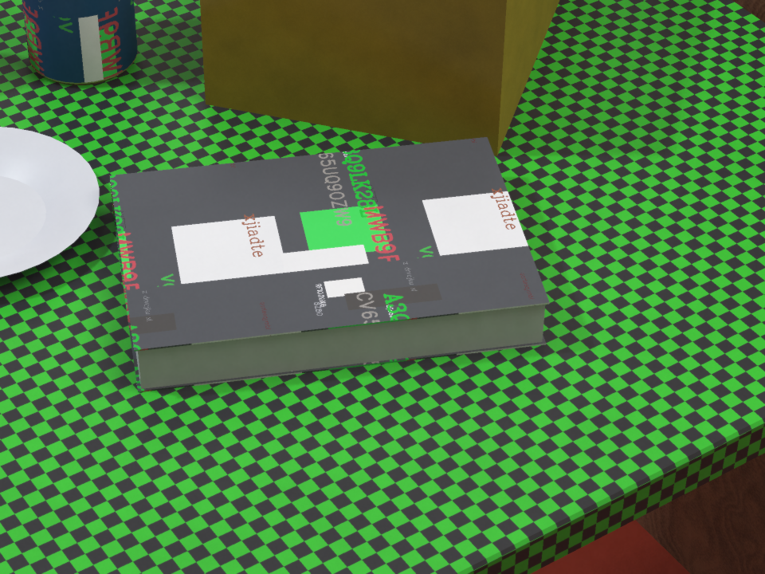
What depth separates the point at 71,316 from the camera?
1.203 meters

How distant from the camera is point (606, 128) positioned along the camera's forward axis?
1.351 m

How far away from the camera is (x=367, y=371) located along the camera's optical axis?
117.0 centimetres

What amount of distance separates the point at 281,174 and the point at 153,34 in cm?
22.6

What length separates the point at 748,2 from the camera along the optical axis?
1.717 meters

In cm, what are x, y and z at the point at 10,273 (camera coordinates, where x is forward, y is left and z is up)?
(120.5, 21.9, 0.8)

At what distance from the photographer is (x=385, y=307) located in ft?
3.817

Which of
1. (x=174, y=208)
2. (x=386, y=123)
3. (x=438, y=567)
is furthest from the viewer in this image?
(x=386, y=123)

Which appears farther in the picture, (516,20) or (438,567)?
(516,20)

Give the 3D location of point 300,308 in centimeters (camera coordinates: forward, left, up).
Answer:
(116.2, 4.7, -1.2)

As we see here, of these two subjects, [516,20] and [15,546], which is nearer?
[15,546]

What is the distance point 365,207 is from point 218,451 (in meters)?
0.195

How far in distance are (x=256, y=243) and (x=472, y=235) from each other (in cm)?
12.7

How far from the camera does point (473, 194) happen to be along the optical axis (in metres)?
1.244

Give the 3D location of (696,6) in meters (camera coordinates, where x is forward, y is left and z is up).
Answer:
(1.465, -0.224, 0.200)

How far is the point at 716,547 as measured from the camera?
2.069 m

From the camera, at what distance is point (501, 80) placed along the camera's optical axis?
4.228 feet

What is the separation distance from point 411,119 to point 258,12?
12.0 cm

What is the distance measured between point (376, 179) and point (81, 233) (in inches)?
7.16

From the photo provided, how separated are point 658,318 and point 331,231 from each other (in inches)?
7.88

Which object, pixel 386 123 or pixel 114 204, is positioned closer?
pixel 114 204

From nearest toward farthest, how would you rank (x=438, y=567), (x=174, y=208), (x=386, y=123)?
(x=438, y=567) < (x=174, y=208) < (x=386, y=123)

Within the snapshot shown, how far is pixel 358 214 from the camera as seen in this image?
122.7cm
